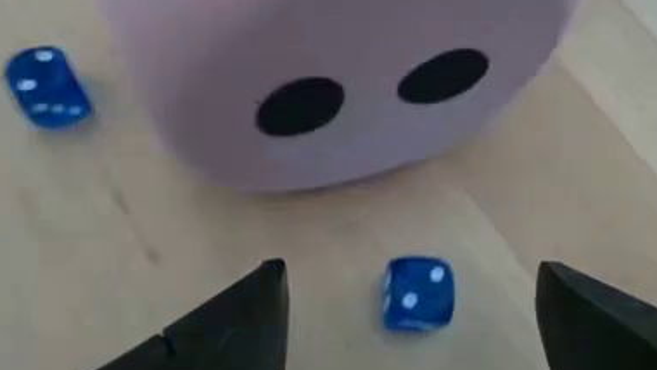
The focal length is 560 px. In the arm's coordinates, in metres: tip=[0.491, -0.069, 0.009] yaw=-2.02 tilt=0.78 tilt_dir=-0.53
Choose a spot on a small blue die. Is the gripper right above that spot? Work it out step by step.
Small blue die: pixel (417, 286)
Spot straight below the gripper: (412, 298)
Offset right in the image ~ 0.002 m
Offset up in the image ~ 0.003 m
Image right, in the arm's axes = (cos(yaw), sin(yaw)) = (cos(-2.02), sin(-2.02)) = (-0.434, -0.901)
Image up, in the arm's axes = (-sin(yaw), cos(yaw)) = (0.901, -0.434)
Move = offset right * image right + offset up * image up = 0.002 * (-0.434, -0.901) + 0.003 * (0.901, -0.434) = (0.002, -0.003) m
Goal = tip + move = (0.491, -0.069) + (0.002, -0.003) = (0.493, -0.072) m
Length of the move = sqrt(0.002**2 + (-0.003)**2) = 0.004 m
Lined up (within 0.02 m)? 0.004 < 0.02, so yes
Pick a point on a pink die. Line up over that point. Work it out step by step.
Pink die: pixel (338, 12)
Spot straight below the gripper: (412, 298)
Offset right in the image ~ -0.017 m
Offset up in the image ~ 0.027 m
Image right, in the arm's axes = (cos(yaw), sin(yaw)) = (cos(-2.02), sin(-2.02)) = (-0.434, -0.901)
Image up, in the arm's axes = (-sin(yaw), cos(yaw)) = (0.901, -0.434)
Move = offset right * image right + offset up * image up = -0.017 * (-0.434, -0.901) + 0.027 * (0.901, -0.434) = (0.032, 0.004) m
Goal = tip + move = (0.491, -0.069) + (0.032, 0.004) = (0.523, -0.065) m
Length of the move = sqrt(0.032**2 + 0.004**2) = 0.032 m
Lined up to begin with (within 0.02 m)? 0.032 >= 0.02, so no
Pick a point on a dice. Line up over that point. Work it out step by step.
Dice: pixel (42, 78)
Spot straight below the gripper: (412, 298)
Offset right in the image ~ -0.086 m
Offset up in the image ~ 0.049 m
Image right, in the arm's axes = (cos(yaw), sin(yaw)) = (cos(-2.02), sin(-2.02)) = (-0.434, -0.901)
Image up, in the arm's axes = (-sin(yaw), cos(yaw)) = (0.901, -0.434)
Move = offset right * image right + offset up * image up = -0.086 * (-0.434, -0.901) + 0.049 * (0.901, -0.434) = (0.081, 0.056) m
Goal = tip + move = (0.491, -0.069) + (0.081, 0.056) = (0.572, -0.013) m
Length of the move = sqrt(0.081**2 + 0.056**2) = 0.098 m
Lined up to begin with (within 0.02 m)? 0.098 >= 0.02, so no
